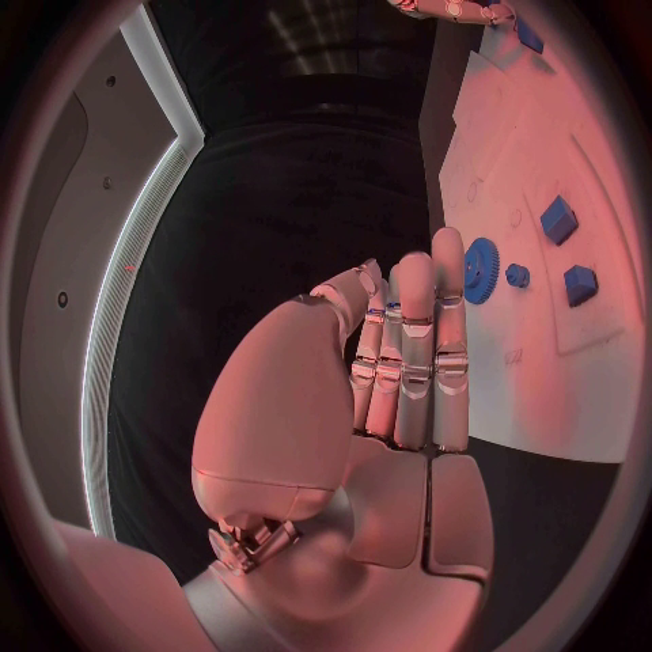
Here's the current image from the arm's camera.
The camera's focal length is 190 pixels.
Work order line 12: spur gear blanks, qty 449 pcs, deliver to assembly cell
> Is the camera more than 140cm away from point (325, 188)? (yes/no)
no
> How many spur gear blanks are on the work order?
The work order lists 449 pcs.
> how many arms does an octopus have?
Eight arms.
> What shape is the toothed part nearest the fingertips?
It's round, like a disc with teeth around the rim.
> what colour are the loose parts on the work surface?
They're blue.
> Please determine how far apart point (314, 204) and point (395, 198) are. Report lengths in centimeters. Roughly is fine. Use a full sentence.
Point (395, 198) lies at a distance from point (314, 204) of about 34cm.
> quick q: point (181, 473) under 40cm from the cam? (yes/no)
no
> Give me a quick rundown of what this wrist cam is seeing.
A robotic hand with jointed fingers fills the middle of the view, lit with a reddish tint. To the right is a pale work surface with several small parts on it, and part of another robot hand shows at the top. Black fabric fills much of the background, with a bright light strip on the left.
> What is the direct line distance between the gear located at (478, 266) and point (413, 242)? Report lengths in centimeters. Roughly is fine. Use a full sentence.
A straight line from the gear located at (478, 266) to point (413, 242) would be 54cm long.
